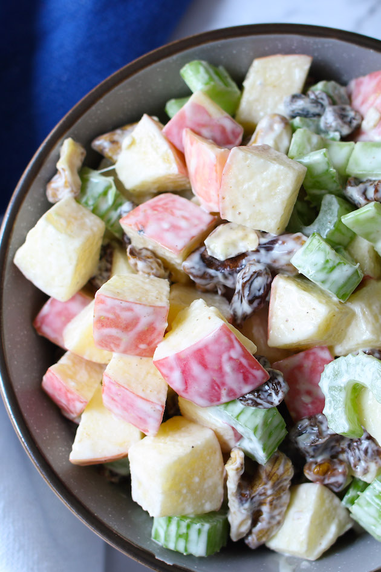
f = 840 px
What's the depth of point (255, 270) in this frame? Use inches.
7.6 inches.
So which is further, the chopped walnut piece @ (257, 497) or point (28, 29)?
Point (28, 29).
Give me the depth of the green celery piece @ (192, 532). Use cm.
19.4 centimetres.
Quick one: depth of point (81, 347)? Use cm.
20.5 centimetres.
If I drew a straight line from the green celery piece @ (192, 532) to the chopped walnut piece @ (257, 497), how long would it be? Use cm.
1.7 centimetres.
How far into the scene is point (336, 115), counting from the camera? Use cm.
20.8 centimetres.
